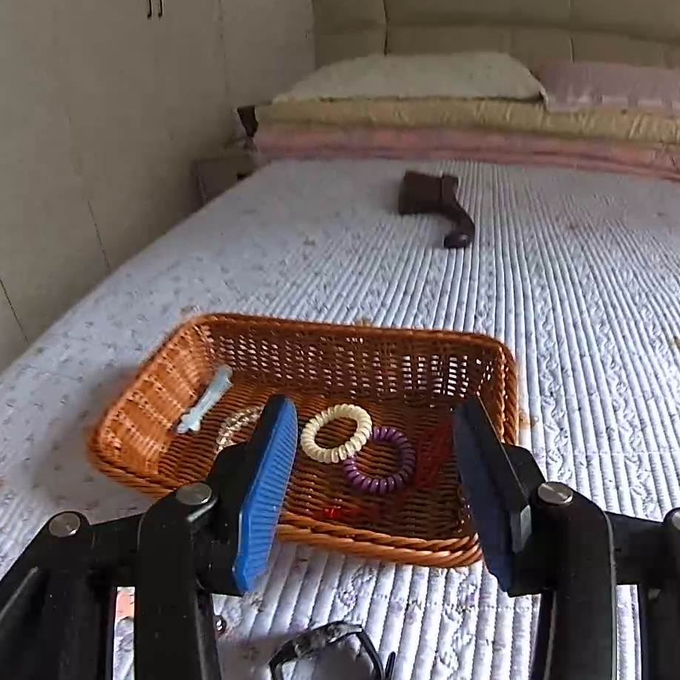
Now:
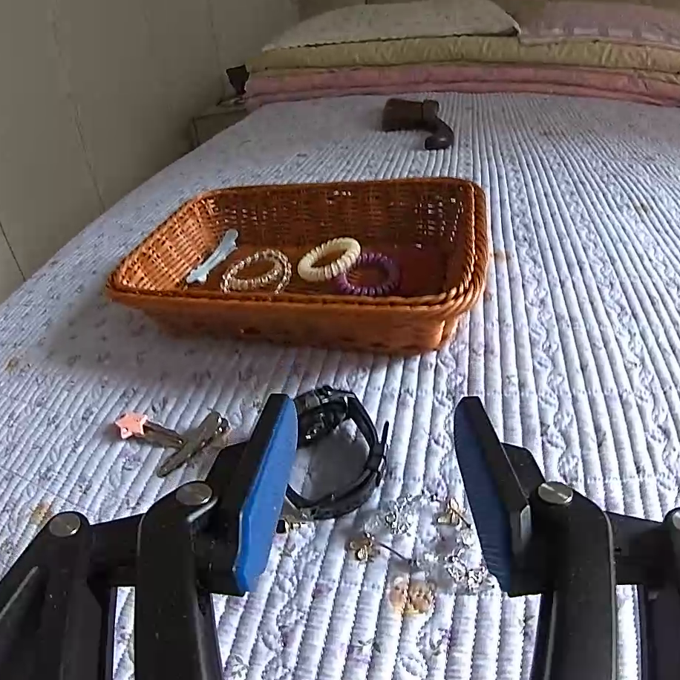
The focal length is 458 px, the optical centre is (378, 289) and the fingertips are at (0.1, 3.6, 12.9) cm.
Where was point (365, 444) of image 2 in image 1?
[369, 666]
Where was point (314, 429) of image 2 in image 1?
[318, 642]
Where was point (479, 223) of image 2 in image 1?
[508, 391]
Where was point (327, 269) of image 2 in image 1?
[333, 452]
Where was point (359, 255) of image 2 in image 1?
[370, 433]
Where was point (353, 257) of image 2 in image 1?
[363, 439]
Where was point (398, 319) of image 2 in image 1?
[412, 558]
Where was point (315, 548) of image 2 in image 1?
out of view
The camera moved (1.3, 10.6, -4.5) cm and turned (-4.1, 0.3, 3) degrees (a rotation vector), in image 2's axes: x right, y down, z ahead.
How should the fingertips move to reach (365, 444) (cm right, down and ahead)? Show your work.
Same point in image 1: (369, 666)
Lens distortion: too large to triangulate
Estimated depth ~ 25.5 cm
Right of the camera ~ -0.8 cm
Down from the camera ~ 9.0 cm
Offset = (right, down, depth) - fingertips = (-0.8, 9.0, 25.5) - (0.1, 3.6, 12.9) = (-0.9, 5.4, 12.6) cm
Between the fingers? no
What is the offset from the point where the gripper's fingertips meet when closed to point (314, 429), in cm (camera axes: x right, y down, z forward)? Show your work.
Same point in image 1: (318, 642)
Lens distortion: too large to triangulate
Estimated depth ~ 24.5 cm
Right of the camera ~ -3.6 cm
Down from the camera ~ 7.8 cm
Offset = (right, down, depth) - fingertips = (-3.6, 7.8, 24.5) - (0.1, 3.6, 12.9) = (-3.7, 4.2, 11.6) cm
Between the fingers? no
